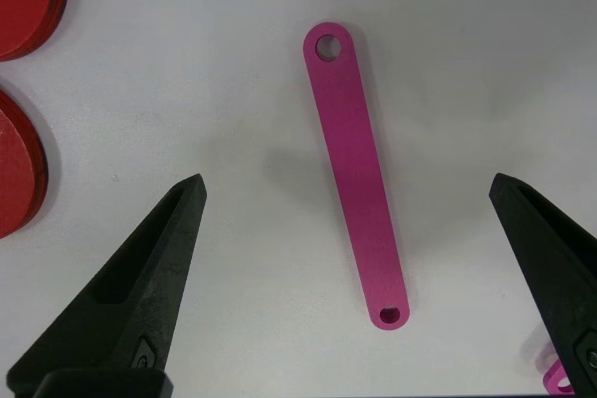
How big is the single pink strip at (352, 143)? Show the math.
True span: about 12.6 cm
Edge pixels: (322, 22), (398, 328)
Span in pixels = sqrt((398 - 322)^2 + (328 - 22)^2) = 315 px
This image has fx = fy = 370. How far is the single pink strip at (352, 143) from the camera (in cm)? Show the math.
Distance = focal length * true span / span in pixels = 370 * 12.6 / 315 = 14.8 cm
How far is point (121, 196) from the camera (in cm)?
15.1
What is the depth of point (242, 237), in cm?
15.6
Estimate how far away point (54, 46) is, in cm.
13.3
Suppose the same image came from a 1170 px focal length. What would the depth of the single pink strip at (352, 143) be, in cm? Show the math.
Distance = focal length * true span / span in pixels = 1170 * 12.6 / 315 = 46.8 cm
